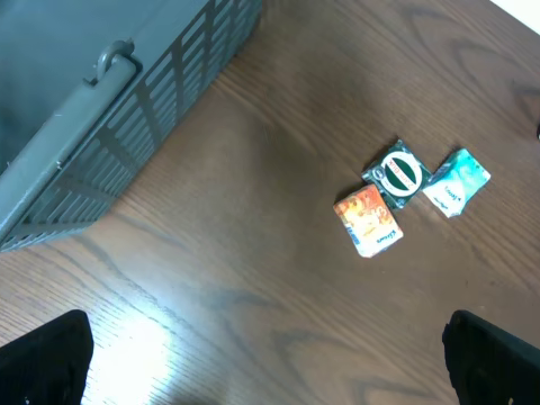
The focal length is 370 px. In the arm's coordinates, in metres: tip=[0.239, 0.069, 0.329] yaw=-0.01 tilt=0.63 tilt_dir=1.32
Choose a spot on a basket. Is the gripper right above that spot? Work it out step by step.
Basket: at (41, 178)
Where the gripper would land: (213, 274)
Gap right in the image: about -0.093 m
Gap up in the image: about 0.055 m
Image right, in the arm's axes = (cos(yaw), sin(yaw)) = (cos(-0.01), sin(-0.01)) = (1.000, -0.010)
Image up, in the arm's axes = (-sin(yaw), cos(yaw)) = (0.010, 1.000)
Move = gap right * image right + gap up * image up = -0.093 * (1.000, -0.010) + 0.055 * (0.010, 1.000) = (-0.092, 0.056) m
Goal = tip + move = (0.239, 0.069) + (-0.092, 0.056) = (0.147, 0.125) m
Distance to move = sqrt((-0.092)^2 + 0.056^2) = 0.108 m
Lined up (within 0.02 m)? 0.108 >= 0.02, so no
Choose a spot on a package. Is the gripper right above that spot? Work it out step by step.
Package: at (363, 212)
Where the gripper would land: (213, 274)
Gap right in the image: about 0.170 m
Gap up in the image: about 0.074 m
Image right, in the arm's axes = (cos(yaw), sin(yaw)) = (cos(-0.01), sin(-0.01)) = (1.000, -0.010)
Image up, in the arm's axes = (-sin(yaw), cos(yaw)) = (0.010, 1.000)
Move = gap right * image right + gap up * image up = 0.170 * (1.000, -0.010) + 0.074 * (0.010, 1.000) = (0.171, 0.072) m
Goal = tip + move = (0.239, 0.069) + (0.171, 0.072) = (0.410, 0.141) m
Distance to move = sqrt(0.171^2 + 0.072^2) = 0.186 m
Lined up (within 0.02 m)? 0.186 >= 0.02, so no
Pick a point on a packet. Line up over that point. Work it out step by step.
Packet: at (398, 173)
Where the gripper would land: (213, 274)
Gap right in the image: about 0.221 m
Gap up in the image: about 0.123 m
Image right, in the arm's axes = (cos(yaw), sin(yaw)) = (cos(-0.01), sin(-0.01)) = (1.000, -0.010)
Image up, in the arm's axes = (-sin(yaw), cos(yaw)) = (0.010, 1.000)
Move = gap right * image right + gap up * image up = 0.221 * (1.000, -0.010) + 0.123 * (0.010, 1.000) = (0.222, 0.121) m
Goal = tip + move = (0.239, 0.069) + (0.222, 0.121) = (0.461, 0.190) m
Distance to move = sqrt(0.222^2 + 0.121^2) = 0.253 m
Lined up before moving (within 0.02 m)? 0.253 >= 0.02, so no
